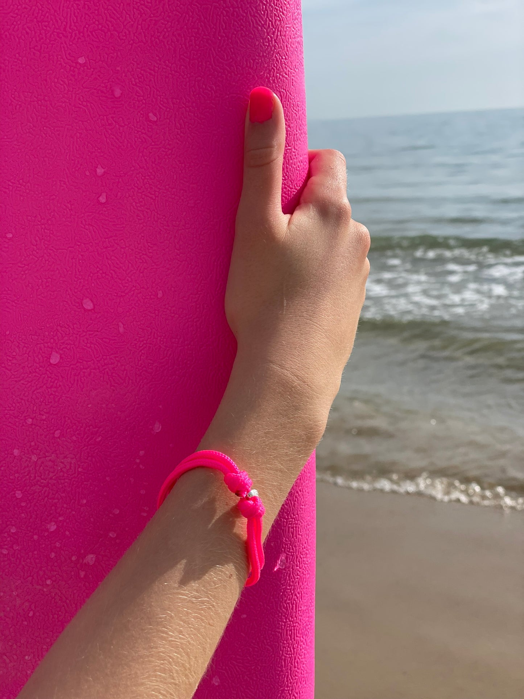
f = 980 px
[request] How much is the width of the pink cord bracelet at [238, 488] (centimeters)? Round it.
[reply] 6 cm
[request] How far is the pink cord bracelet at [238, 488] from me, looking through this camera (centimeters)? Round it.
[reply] 46 cm
